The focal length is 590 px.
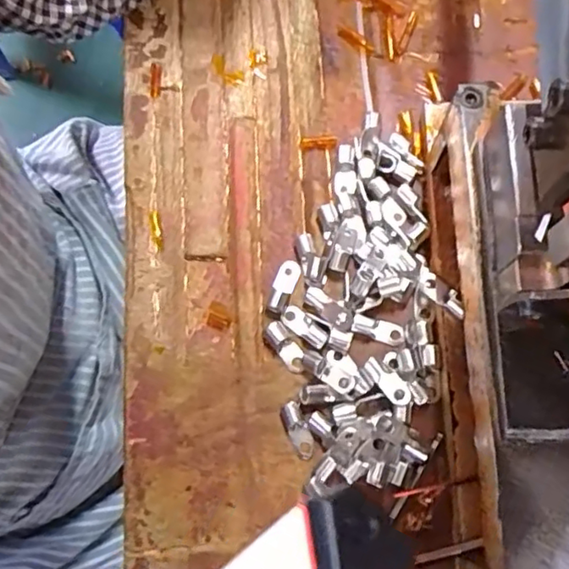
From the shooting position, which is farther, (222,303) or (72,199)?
(72,199)

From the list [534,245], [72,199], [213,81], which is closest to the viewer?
[534,245]

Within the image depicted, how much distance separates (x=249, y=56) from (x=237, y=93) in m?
0.030

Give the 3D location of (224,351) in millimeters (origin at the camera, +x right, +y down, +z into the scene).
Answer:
(-35, 39, 341)

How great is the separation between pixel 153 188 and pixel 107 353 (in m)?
0.133

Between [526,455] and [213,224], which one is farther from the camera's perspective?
[213,224]

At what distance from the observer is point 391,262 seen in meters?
0.342

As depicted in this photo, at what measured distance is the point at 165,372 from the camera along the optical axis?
33.7 cm

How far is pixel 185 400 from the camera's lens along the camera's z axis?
0.334 metres

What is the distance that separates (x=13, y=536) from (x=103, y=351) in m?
0.150

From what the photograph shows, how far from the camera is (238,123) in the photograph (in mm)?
379

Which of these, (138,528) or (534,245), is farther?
(138,528)

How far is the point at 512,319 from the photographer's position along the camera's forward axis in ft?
0.807

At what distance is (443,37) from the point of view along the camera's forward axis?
15.46 inches

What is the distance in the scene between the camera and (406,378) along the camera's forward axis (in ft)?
1.060

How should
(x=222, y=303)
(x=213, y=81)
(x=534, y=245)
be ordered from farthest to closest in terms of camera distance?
(x=213, y=81), (x=222, y=303), (x=534, y=245)

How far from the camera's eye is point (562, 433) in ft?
0.769

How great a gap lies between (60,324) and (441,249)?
10.15 inches

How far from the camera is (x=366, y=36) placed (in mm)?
394

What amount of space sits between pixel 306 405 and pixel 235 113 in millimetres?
192

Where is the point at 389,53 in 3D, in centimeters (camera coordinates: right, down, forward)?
(7.0, -15.3, 39.0)

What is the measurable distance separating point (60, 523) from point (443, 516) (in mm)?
290

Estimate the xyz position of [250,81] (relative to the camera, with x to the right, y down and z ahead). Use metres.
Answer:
(-0.023, -0.134, 0.387)
